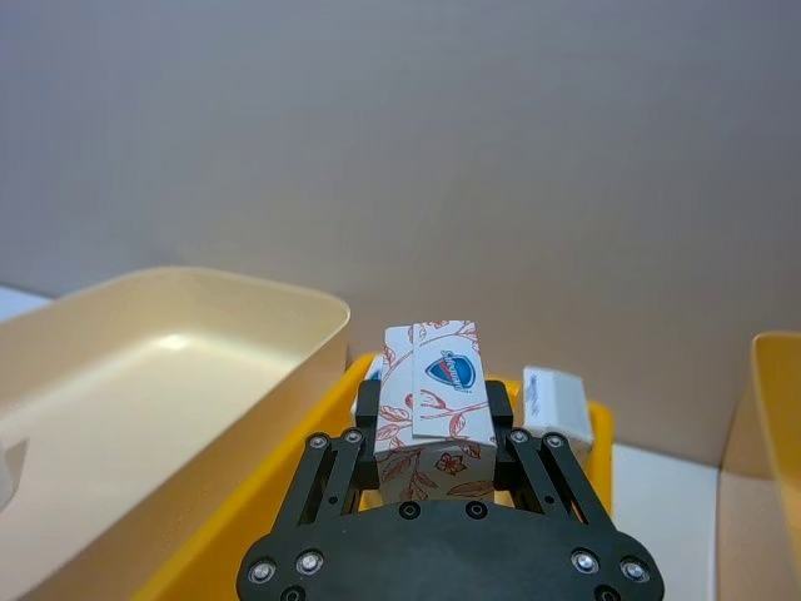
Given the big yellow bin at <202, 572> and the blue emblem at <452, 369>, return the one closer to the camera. The blue emblem
